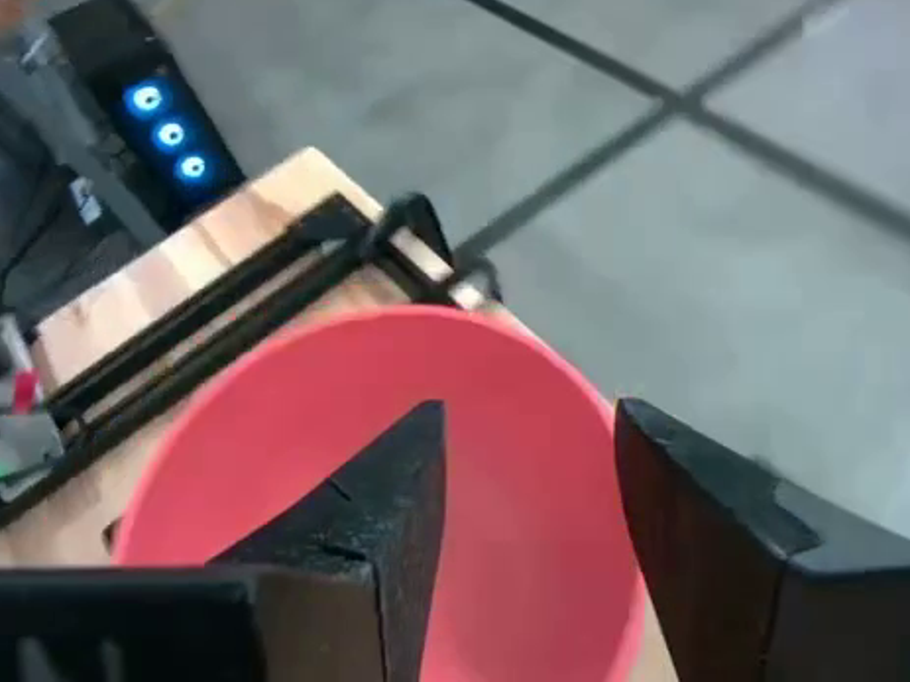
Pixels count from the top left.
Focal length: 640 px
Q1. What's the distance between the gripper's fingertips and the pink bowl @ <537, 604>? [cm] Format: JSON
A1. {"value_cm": 13.2}

